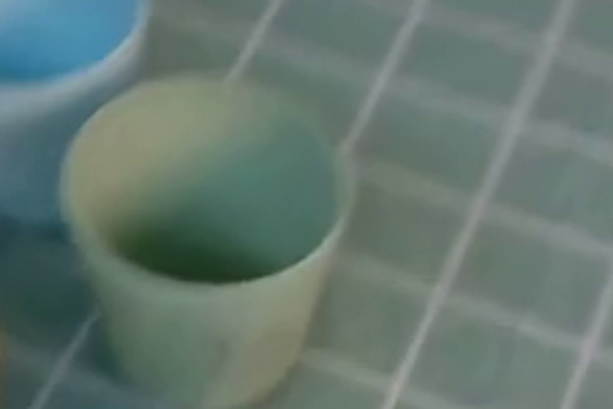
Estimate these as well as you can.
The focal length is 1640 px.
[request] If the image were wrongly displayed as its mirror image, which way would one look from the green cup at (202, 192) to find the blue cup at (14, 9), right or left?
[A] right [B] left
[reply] [A] right
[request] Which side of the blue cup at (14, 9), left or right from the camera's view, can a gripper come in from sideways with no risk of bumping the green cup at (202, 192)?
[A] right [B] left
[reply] [B] left
